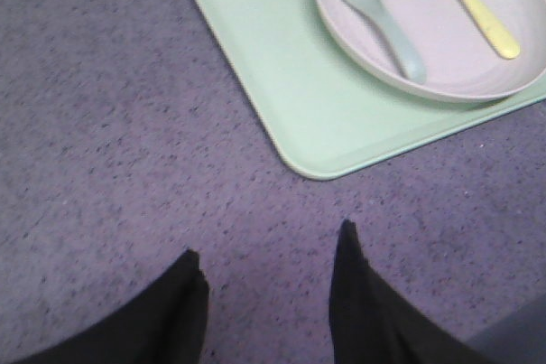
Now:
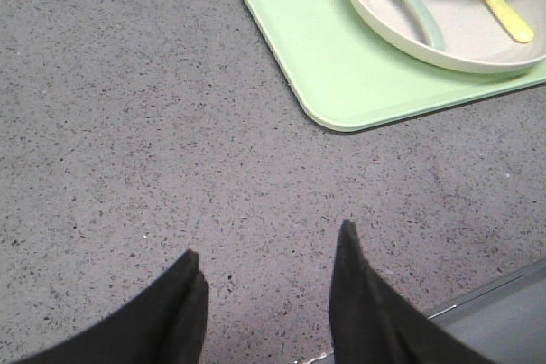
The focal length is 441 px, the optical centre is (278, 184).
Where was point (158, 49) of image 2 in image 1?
[120, 93]
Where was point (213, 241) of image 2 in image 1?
hidden
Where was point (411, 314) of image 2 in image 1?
on the gripper
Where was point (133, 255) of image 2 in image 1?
hidden
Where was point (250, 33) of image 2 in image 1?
[219, 67]
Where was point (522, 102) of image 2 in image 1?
[507, 127]
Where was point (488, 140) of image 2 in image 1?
[473, 175]
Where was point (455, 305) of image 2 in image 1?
out of view
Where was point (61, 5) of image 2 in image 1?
[10, 47]
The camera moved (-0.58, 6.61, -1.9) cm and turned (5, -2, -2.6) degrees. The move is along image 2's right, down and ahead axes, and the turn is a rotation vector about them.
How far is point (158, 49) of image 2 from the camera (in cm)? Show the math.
Match in image 1: (120, 93)
Lens distortion: small
With the camera's turn undone = (120, 93) rotated by (-5, 2, 2.6) degrees = (143, 127)
Shift in y = 127 − 49 = 78 px
Pixels from centre = 127 − 184 = -57 px
Depth = (focal length × move down − pixels from centre × move ahead) / shift = (441 × 6.61 − (-57) × (-1.9)) / 78 = (2915.01 − 108.3) / 78 = 2806.71 / 78 = 36.0 cm
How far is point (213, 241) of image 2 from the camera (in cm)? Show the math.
Match in image 1: hidden, so can't triangulate
Estimated depth ≈ 28.2 cm
